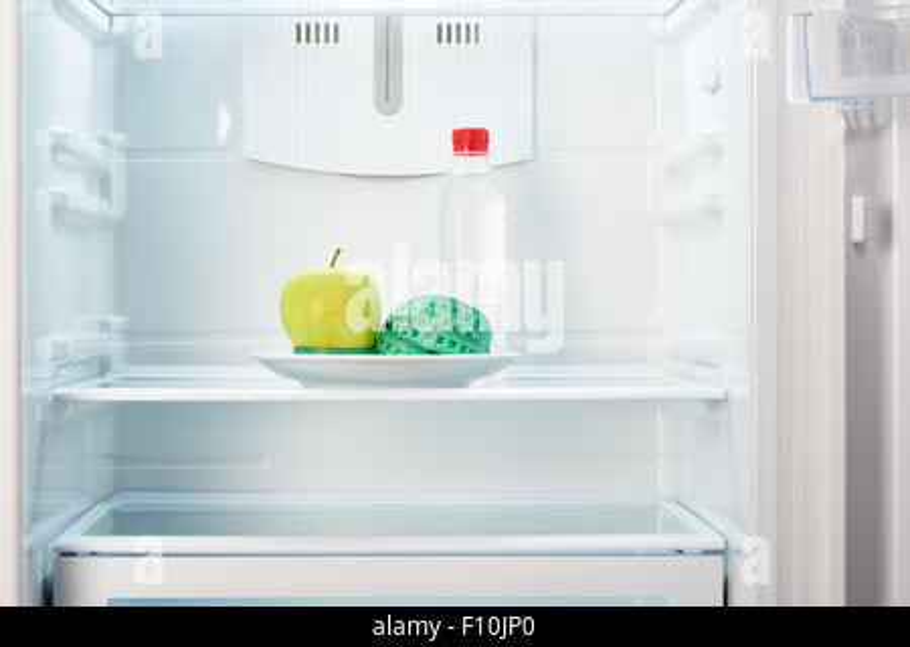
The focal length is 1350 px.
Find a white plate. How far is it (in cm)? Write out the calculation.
Position in the image: (385, 368)
Endpoints: (253, 358), (512, 362)
Apparent size = √((512 − 253)² + (362 − 358)²) = 259 px
Actual size ≈ 18.8 cm
Distance = focal length × actual size ÷ apparent size = 1350 × 18.8 ÷ 259 = 98.0 cm
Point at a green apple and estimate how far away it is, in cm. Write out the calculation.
Position in the image: (332, 310)
Endpoints: (282, 308), (381, 310)
Apparent size = √((381 − 282)² + (310 − 308)²) = 99 px
Actual size ≈ 7.6 cm
Distance = focal length × actual size ÷ apparent size = 1350 × 7.6 ÷ 99 = 103.6 cm
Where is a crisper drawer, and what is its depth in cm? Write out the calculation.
Position in the image: (383, 550)
Endpoints: (55, 550), (722, 557)
Apparent size = √((722 − 55)² + (557 − 550)²) = 667 px
Actual size ≈ 48.0 cm
Distance = focal length × actual size ÷ apparent size = 1350 × 48.0 ÷ 667 = 97.2 cm
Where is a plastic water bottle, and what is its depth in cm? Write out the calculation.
Position in the image: (476, 231)
Endpoints: (464, 128), (494, 350)
Apparent size = √((494 − 464)² + (350 − 128)²) = 224 px
Actual size ≈ 18.8 cm
Distance = focal length × actual size ÷ apparent size = 1350 × 18.8 ÷ 224 = 113.3 cm
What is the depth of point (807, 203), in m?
0.91
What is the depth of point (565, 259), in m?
1.16
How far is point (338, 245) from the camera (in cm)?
116.0
